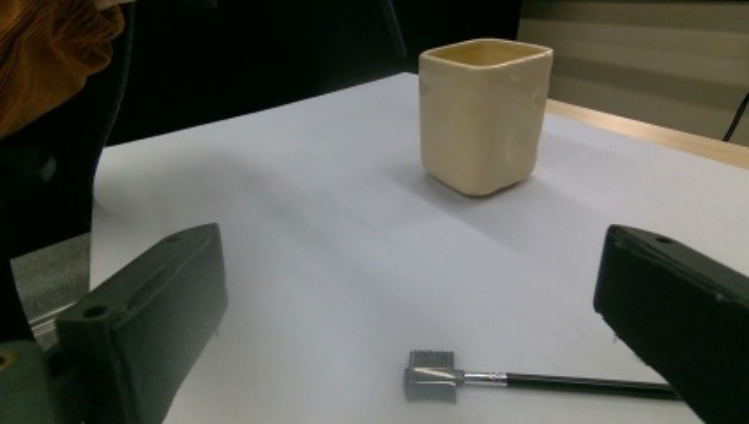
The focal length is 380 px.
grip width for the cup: 9.9 cm
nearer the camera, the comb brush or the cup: the comb brush
